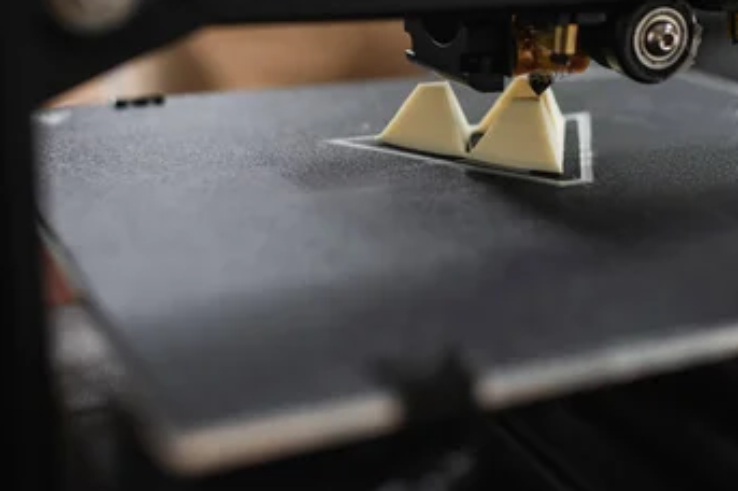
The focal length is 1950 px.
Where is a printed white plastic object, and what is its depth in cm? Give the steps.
Position in the image: (491, 136)
Edges: (390, 121), (564, 134)
Apparent span = sqrt((564 - 390)^2 + (134 - 121)^2) = 174 px
Real span: about 4.8 cm
Distance from the camera = focal length * real span / apparent span = 1950 * 4.8 / 174 = 53.8 cm
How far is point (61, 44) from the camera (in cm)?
40.6
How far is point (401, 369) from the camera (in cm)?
38.5
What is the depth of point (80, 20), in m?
0.41
